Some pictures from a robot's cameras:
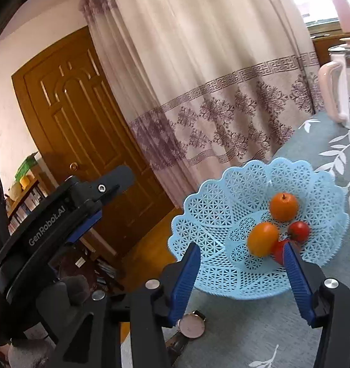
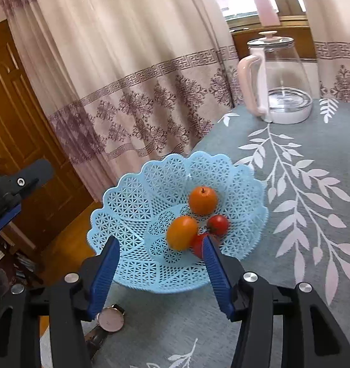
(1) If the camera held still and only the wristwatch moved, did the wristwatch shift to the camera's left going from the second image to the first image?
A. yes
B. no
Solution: B
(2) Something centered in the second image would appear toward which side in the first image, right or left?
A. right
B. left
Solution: A
